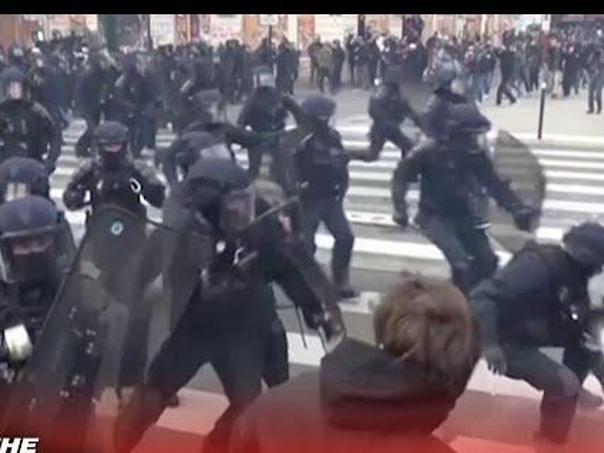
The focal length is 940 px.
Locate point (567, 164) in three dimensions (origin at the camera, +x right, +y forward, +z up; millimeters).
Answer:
(1236, 4418, 287)

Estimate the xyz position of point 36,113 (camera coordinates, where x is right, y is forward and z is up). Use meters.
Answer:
(-1.47, 5.25, 0.63)

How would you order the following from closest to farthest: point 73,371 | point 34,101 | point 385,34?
point 73,371, point 385,34, point 34,101

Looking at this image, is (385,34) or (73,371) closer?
(73,371)

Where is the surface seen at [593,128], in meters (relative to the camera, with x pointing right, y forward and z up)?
(1.46, 4.75, 0.49)

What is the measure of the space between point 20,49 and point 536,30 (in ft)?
7.46

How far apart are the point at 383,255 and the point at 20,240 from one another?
1.52 metres

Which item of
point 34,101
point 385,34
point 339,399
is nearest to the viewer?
point 339,399

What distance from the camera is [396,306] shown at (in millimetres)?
2165

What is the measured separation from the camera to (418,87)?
4.69m

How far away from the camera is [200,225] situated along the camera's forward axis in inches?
132

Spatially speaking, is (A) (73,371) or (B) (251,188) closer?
(A) (73,371)

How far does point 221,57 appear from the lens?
4169 mm

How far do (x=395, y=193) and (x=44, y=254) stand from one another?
76.4 inches

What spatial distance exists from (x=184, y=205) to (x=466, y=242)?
1.29 m

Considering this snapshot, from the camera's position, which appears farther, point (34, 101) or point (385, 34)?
point (34, 101)

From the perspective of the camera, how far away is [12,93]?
549 cm

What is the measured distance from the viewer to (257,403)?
2.45m

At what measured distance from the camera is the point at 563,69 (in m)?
4.47

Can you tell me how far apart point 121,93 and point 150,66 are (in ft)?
2.37

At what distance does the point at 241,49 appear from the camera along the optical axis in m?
3.77

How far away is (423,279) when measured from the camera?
90.7 inches

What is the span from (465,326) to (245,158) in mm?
2153
